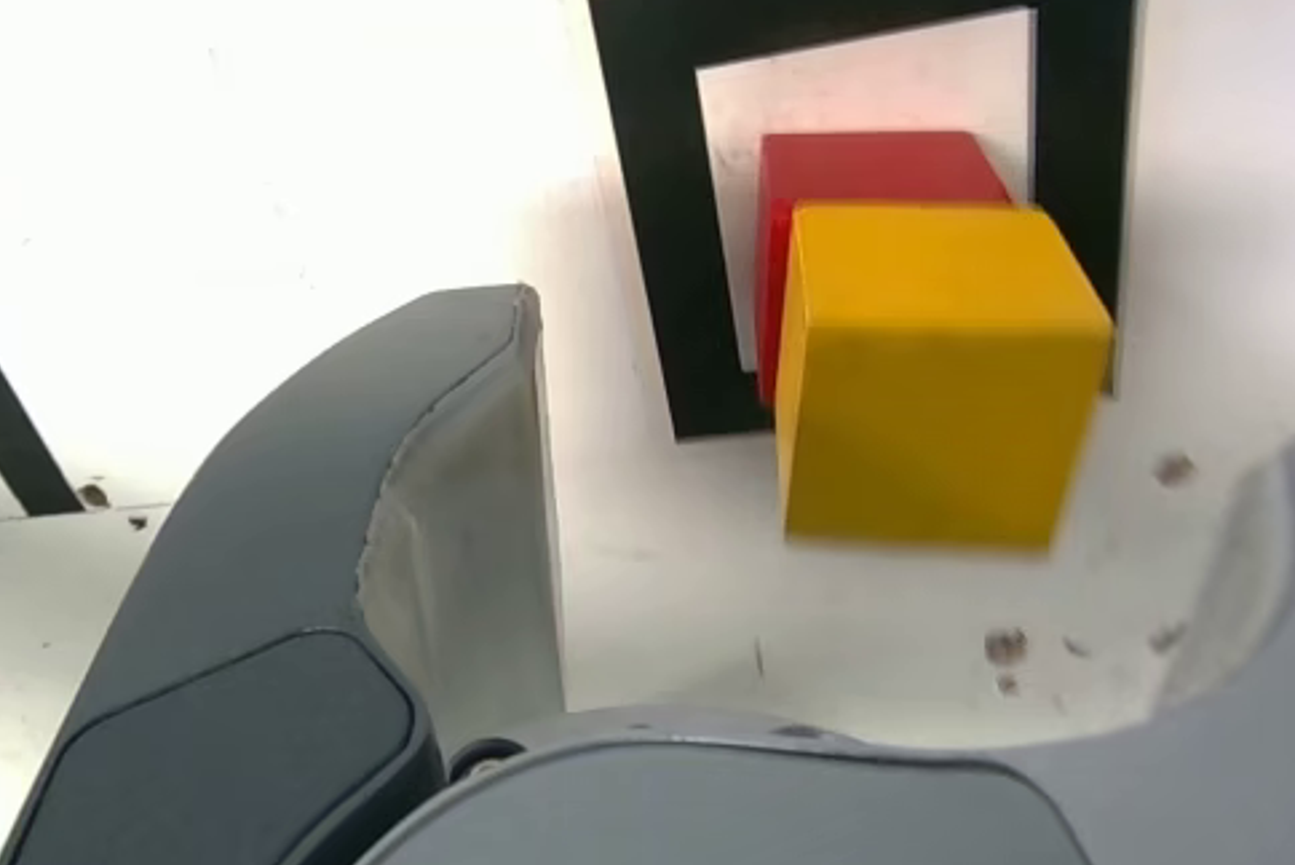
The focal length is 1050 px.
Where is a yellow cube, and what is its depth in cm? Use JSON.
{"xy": [932, 376], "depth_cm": 14.6}
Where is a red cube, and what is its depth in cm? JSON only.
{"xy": [870, 170], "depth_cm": 19.0}
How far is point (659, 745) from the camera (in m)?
0.061
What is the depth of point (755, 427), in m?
0.248
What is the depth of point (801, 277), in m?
0.155
